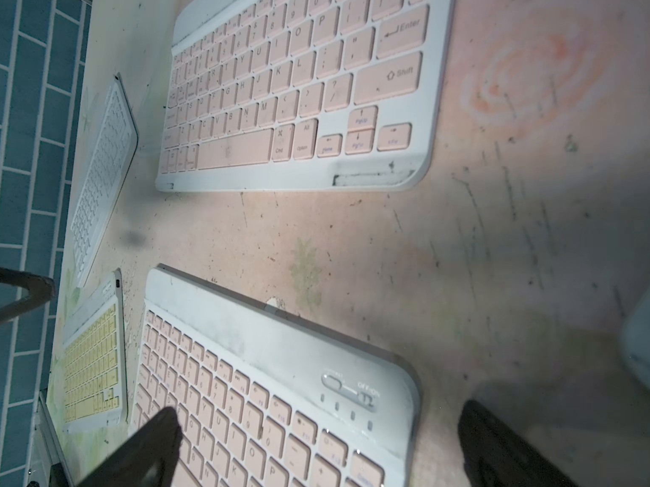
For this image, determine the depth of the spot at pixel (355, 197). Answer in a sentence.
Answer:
The spot at pixel (355, 197) has a depth from the camera of 0.133 meters.
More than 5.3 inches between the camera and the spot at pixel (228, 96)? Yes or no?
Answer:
yes
